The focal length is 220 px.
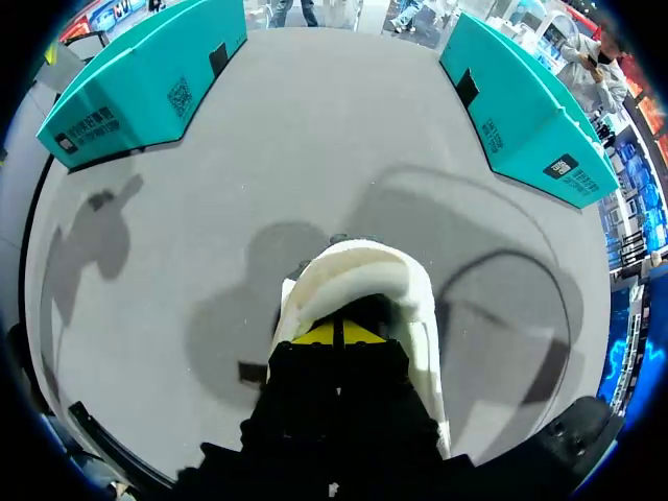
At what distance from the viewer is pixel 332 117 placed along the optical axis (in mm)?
225

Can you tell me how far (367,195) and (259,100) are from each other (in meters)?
0.18

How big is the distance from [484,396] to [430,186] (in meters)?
0.24

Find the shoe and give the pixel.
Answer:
(356, 262)

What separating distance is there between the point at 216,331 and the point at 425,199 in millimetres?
229

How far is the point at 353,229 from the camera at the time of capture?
19.1cm

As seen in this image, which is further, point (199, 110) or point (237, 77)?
point (237, 77)

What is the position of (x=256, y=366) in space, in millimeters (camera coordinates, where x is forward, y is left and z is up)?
(150, 67, -103)

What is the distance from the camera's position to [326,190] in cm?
19.8

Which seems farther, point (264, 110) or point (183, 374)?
point (264, 110)

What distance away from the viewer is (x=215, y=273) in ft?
0.55

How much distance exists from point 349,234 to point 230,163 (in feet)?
0.46

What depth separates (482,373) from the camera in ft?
0.54

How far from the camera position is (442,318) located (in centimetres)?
17.9

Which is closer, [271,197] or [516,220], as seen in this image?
[271,197]

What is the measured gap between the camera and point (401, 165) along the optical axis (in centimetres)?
21.7

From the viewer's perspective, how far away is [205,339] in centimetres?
15.0

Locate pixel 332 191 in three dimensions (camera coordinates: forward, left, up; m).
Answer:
(0.199, 0.006, 0.045)
